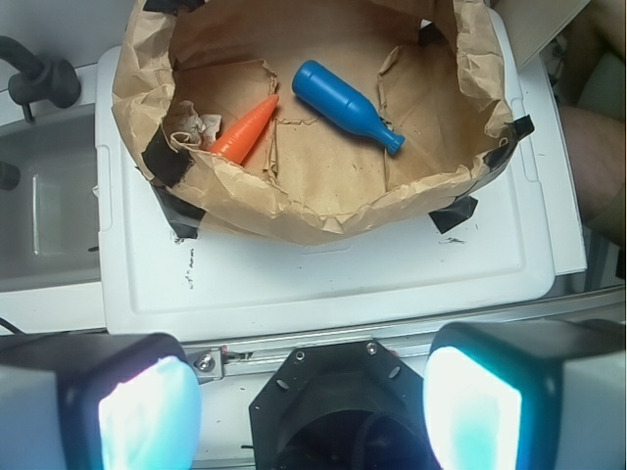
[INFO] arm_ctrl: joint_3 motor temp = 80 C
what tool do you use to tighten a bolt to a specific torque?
A torque wrench
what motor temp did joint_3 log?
80 C
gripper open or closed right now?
Open
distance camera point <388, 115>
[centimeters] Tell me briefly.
I'd say 29.5 cm.
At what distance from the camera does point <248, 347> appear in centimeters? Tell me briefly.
Close to 28.4 cm.
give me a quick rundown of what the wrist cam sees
An open brown paper bag, held with black tape, sits on a white surface with a few items inside it. There's a sink and faucet off to the left and part of a person at the right edge. The gripper's two glowing fingertips show at the bottom.
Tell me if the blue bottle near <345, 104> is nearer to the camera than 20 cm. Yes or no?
No.
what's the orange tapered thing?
Looks like a toy carrot
